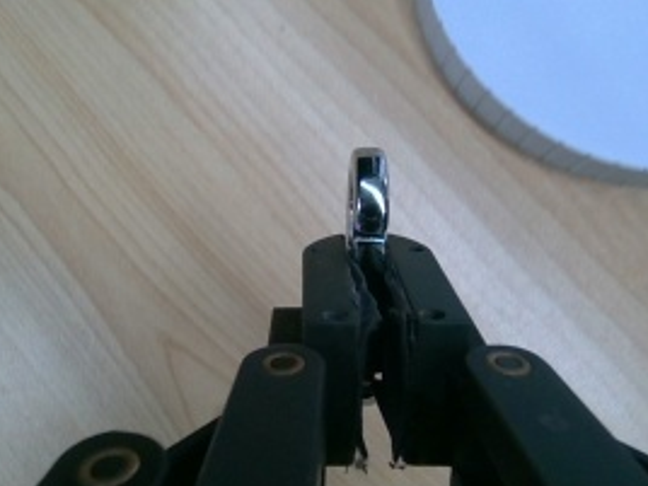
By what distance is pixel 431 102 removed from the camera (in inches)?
7.69

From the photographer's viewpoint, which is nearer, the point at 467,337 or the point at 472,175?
the point at 467,337

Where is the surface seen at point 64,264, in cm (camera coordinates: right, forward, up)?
(-9.0, 18.1, -0.8)

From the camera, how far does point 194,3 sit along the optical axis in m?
0.200

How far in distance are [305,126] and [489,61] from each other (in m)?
0.068

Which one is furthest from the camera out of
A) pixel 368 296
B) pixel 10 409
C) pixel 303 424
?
pixel 10 409

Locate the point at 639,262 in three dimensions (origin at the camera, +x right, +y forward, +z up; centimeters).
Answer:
(11.2, 18.7, -0.7)

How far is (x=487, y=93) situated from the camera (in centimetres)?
18.3

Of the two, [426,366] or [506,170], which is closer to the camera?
[426,366]

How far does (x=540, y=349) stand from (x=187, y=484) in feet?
0.493

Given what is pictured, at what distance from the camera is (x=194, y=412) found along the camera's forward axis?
17.4cm

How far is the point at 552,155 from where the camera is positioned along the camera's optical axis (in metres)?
0.187

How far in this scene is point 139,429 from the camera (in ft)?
0.566

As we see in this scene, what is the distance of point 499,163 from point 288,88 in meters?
0.082

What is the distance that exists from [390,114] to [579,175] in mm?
72

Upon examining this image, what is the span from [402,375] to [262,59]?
151mm

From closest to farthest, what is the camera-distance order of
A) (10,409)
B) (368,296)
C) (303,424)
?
(303,424), (368,296), (10,409)

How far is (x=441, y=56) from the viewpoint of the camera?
7.66 inches

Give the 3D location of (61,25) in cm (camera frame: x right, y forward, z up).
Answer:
(-9.9, 19.7, 8.2)

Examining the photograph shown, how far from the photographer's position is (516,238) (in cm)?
18.7

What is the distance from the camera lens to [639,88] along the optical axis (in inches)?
7.26

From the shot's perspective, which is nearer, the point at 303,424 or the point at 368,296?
the point at 303,424

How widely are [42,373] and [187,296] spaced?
0.055 meters
